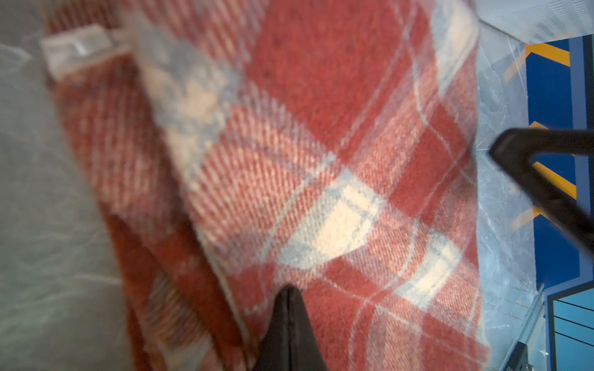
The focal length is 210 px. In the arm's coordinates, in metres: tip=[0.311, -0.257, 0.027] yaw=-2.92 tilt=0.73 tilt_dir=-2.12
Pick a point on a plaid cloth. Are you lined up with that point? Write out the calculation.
Plaid cloth: at (320, 161)
Where the gripper would land, going straight down: (272, 288)
Offset right in the image ~ 0.003 m
Offset up in the image ~ 0.058 m
Image right, in the arm's axes = (cos(yaw), sin(yaw)) = (cos(-2.92), sin(-2.92)) = (-0.976, -0.220)
Image up, in the arm's axes = (-sin(yaw), cos(yaw)) = (0.220, -0.976)
Move = offset right * image right + offset up * image up = 0.003 * (-0.976, -0.220) + 0.058 * (0.220, -0.976) = (0.010, -0.057) m
Target = tip + move = (0.311, -0.257) + (0.010, -0.057) = (0.321, -0.314) m
Length of the move = sqrt(0.010**2 + (-0.057)**2) = 0.058 m
Lined up (within 0.02 m)? 0.058 >= 0.02, so no
